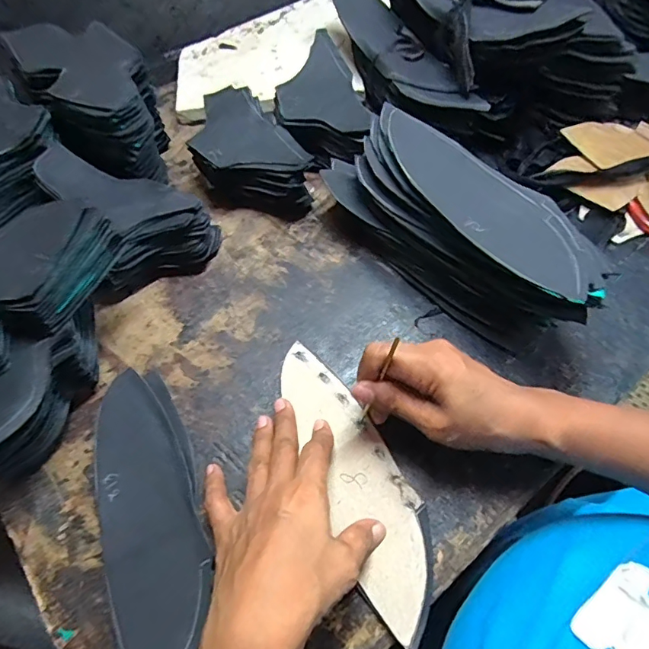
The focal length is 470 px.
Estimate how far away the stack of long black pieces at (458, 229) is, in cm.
40.3
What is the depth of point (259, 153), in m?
0.45
